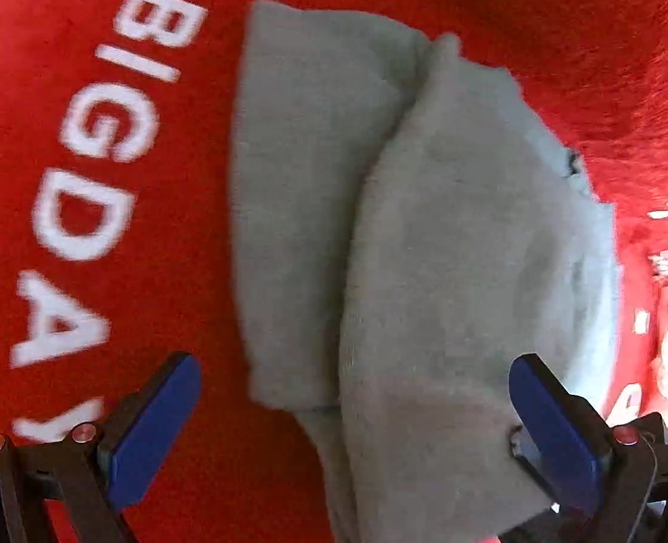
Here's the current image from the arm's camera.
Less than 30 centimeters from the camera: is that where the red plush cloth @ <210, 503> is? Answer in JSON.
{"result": true}

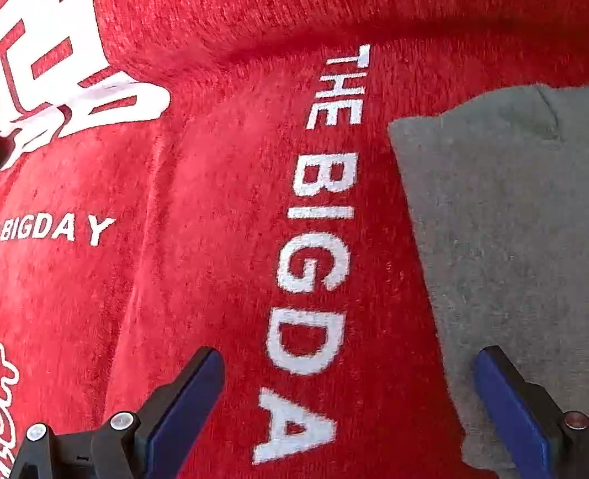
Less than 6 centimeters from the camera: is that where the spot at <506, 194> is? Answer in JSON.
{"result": false}

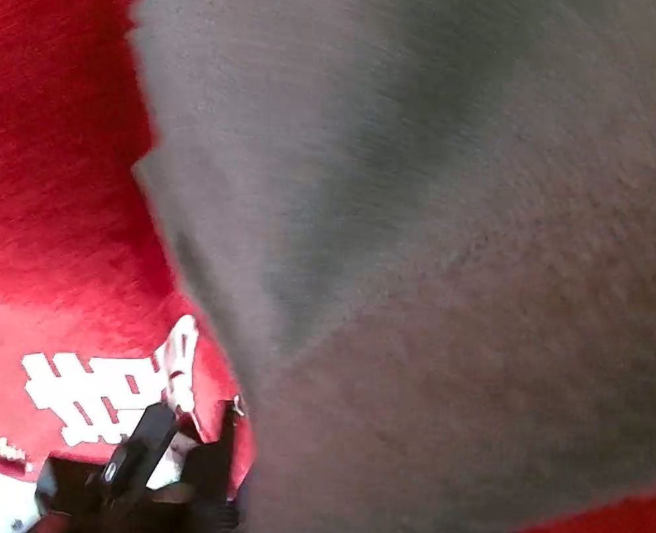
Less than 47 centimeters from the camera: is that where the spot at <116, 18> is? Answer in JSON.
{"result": true}

